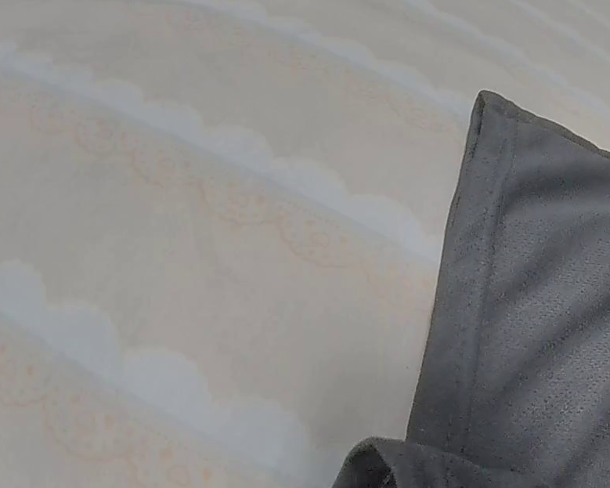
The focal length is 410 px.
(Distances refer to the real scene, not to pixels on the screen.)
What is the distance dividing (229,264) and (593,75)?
0.24 metres

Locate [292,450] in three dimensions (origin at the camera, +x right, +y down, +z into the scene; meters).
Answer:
(-0.005, 0.050, 0.096)

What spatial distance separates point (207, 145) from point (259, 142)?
18mm

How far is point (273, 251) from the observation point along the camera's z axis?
0.416ft

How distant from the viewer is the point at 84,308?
4.54 inches

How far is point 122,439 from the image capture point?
3.80 inches

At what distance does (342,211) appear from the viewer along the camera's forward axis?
5.36 inches

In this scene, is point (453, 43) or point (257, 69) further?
point (453, 43)

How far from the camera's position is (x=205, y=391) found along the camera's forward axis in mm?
104

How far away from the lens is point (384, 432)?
98 mm

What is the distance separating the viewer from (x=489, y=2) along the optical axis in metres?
0.24

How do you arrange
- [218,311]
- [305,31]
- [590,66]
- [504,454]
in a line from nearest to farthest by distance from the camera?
[504,454] → [218,311] → [305,31] → [590,66]

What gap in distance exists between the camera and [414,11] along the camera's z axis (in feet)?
0.71

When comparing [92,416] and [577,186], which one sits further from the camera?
[577,186]

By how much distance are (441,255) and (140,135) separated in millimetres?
113

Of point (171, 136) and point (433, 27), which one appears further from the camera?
point (433, 27)

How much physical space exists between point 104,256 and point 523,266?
0.434 feet

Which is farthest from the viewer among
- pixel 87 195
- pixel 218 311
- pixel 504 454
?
pixel 87 195

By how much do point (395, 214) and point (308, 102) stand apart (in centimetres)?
6.0

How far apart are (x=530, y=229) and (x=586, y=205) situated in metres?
0.03

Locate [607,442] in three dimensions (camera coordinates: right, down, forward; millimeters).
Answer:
(89, 58, 89)

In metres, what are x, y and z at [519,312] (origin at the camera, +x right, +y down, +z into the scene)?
(0.067, 0.020, 0.116)

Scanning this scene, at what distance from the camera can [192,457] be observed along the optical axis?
95 millimetres
